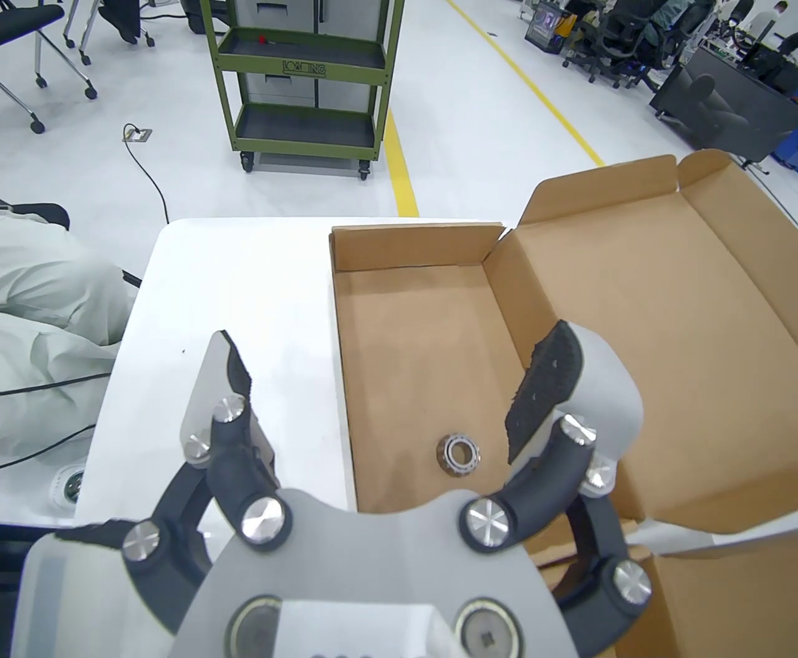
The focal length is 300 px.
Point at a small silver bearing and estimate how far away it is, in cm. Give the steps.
Location: (459, 454)
Edges: (437, 459), (479, 451)
Span in pixels = √((479 - 437)² + (459 - 451)²) = 43 px
True span ≈ 3.9 cm
Distance from the camera = focal length × true span / span in pixels = 300 × 3.9 / 43 = 27.2 cm
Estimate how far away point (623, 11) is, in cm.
213.3
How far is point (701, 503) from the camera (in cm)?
19.6
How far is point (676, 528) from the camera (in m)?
0.19
